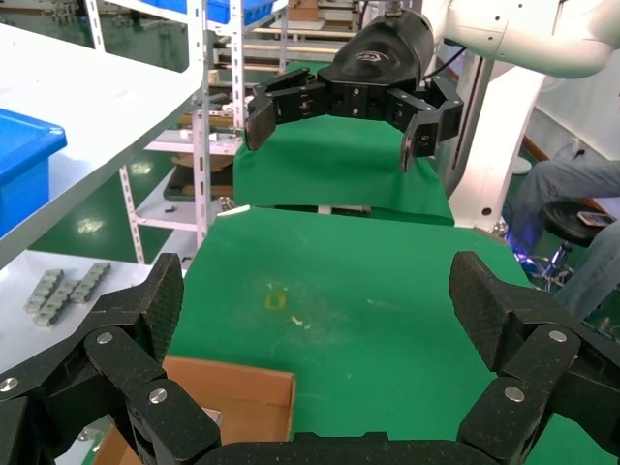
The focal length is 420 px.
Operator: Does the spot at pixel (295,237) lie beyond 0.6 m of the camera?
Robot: yes
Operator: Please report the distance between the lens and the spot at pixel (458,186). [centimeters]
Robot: 195
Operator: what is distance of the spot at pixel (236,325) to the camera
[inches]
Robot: 24
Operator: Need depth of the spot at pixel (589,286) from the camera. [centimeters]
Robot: 165
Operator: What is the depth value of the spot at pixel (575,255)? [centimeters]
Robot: 231
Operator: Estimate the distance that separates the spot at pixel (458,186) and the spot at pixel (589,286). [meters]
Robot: 0.64
